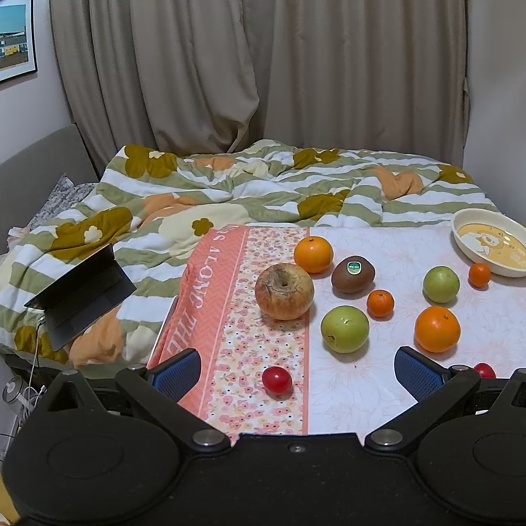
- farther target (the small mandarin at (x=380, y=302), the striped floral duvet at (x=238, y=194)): the striped floral duvet
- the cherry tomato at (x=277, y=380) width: 29 millimeters
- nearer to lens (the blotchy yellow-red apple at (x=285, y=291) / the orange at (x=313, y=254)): the blotchy yellow-red apple
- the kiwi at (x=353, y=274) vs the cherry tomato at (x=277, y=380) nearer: the cherry tomato
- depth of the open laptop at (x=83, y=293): 700 millimeters
